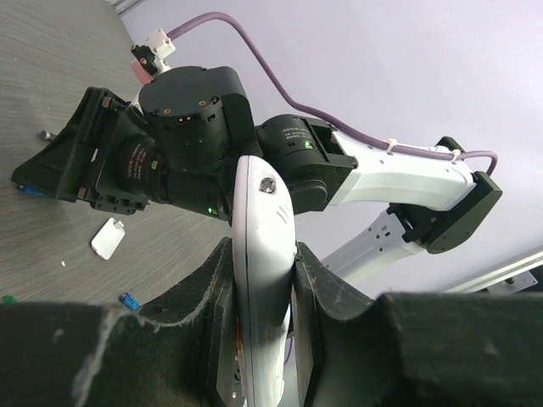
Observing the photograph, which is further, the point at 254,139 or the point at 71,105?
the point at 71,105

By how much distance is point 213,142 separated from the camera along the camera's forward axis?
226 millimetres

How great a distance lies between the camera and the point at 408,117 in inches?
30.98

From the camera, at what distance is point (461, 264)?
0.832 m

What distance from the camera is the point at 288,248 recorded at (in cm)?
9.8

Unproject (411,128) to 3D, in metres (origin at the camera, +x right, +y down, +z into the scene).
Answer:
(0.333, -0.183, 0.790)

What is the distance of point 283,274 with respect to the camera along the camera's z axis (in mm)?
98

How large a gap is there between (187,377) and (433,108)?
85.9 cm

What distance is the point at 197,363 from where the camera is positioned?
6.8cm

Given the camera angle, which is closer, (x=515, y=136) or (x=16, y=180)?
(x=16, y=180)

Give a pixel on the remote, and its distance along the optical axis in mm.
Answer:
[265, 246], 92 mm

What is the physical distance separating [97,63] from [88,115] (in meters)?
0.375

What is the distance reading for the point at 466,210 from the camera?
0.375 metres

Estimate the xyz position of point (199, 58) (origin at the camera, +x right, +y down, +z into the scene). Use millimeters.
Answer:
(-178, -360, 813)

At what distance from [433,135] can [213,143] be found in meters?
0.710

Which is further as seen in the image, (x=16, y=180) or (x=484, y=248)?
(x=484, y=248)

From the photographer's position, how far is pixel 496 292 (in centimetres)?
86.4

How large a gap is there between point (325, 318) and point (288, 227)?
3.8 centimetres
